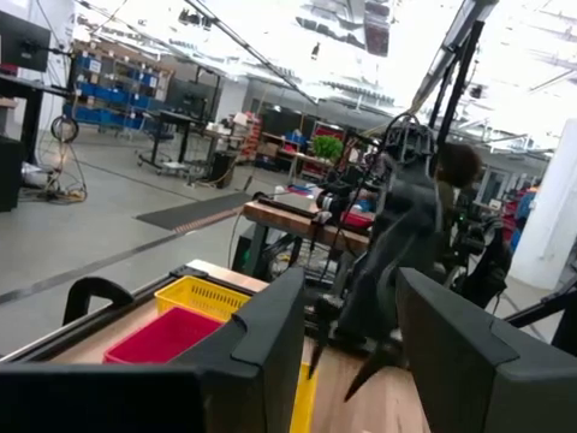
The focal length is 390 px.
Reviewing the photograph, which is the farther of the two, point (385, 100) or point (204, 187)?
point (204, 187)

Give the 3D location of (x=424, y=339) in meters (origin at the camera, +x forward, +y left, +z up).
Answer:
(0.081, -0.029, -0.027)

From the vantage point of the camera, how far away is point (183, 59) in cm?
573.0

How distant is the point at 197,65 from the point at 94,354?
5699 mm

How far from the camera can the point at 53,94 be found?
13.356 ft

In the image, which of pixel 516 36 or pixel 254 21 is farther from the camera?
pixel 254 21

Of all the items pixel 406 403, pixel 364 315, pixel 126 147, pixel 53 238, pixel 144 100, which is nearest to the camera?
pixel 364 315

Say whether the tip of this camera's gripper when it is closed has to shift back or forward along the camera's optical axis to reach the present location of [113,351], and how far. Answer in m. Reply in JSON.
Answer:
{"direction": "forward", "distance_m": 0.348}

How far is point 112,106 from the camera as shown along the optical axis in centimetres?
559.4

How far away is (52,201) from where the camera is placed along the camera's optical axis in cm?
387.7

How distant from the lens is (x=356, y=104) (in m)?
5.157

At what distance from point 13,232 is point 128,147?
376.8 centimetres

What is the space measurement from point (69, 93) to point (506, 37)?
458.2 cm

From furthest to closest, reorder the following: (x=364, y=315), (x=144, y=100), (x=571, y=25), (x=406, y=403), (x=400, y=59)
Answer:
(x=144, y=100), (x=400, y=59), (x=571, y=25), (x=406, y=403), (x=364, y=315)

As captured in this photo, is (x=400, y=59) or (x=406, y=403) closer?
(x=406, y=403)

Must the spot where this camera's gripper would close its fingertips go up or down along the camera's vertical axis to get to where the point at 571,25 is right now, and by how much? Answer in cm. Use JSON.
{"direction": "up", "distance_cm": 185.9}

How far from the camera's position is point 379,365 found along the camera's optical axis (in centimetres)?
44.7

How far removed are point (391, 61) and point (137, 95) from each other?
353.8 cm

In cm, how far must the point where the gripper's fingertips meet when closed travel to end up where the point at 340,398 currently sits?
54.8

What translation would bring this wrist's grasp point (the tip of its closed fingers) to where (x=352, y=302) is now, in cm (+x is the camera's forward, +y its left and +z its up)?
(35.2, -5.8, -8.3)

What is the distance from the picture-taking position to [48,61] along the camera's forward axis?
4.141 m

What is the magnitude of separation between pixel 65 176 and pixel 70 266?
226.5 cm

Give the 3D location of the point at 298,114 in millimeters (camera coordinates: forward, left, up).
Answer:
(5449, -154, 1413)

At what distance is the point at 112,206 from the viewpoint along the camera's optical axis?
13.592ft

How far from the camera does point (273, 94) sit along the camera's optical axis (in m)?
5.551

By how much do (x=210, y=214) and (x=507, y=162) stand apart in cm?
377.0

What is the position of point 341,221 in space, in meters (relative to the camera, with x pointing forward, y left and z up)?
(1.805, -0.253, -0.026)
